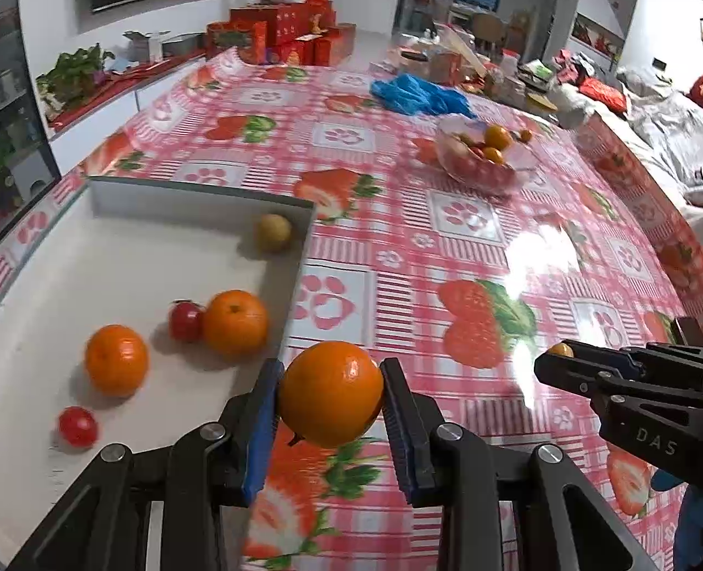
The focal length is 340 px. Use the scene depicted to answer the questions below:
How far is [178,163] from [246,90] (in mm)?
236

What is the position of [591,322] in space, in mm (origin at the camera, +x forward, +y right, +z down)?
(246, 214, 33)

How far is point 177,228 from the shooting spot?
0.242 metres

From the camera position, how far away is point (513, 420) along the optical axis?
0.606 ft

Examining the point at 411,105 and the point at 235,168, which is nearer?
the point at 235,168

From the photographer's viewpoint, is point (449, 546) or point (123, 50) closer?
point (449, 546)

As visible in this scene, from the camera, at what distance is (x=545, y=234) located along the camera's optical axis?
31.5 cm

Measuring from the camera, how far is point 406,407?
0.297 ft

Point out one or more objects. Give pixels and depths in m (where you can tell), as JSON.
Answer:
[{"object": "yellowish fruit", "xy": [274, 233], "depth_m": 0.229}, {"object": "worktop", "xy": [439, 246], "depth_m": 0.276}, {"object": "white tray", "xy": [197, 194], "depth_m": 0.233}, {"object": "blue plastic bag", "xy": [417, 95], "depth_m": 0.462}, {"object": "glass bowl", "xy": [480, 161]}]

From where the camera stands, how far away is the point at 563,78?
77.57 inches

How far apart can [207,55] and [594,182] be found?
2109 millimetres

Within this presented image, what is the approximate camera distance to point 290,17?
173.7 centimetres

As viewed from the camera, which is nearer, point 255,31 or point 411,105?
point 411,105

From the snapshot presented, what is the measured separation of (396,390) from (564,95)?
2816 mm

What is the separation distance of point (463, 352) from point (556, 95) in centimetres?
281.9

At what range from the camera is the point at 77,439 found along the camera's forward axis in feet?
0.385

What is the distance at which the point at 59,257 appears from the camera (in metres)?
0.196

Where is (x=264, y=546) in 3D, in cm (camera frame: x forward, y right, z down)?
(12.5, -4.0, 12.7)
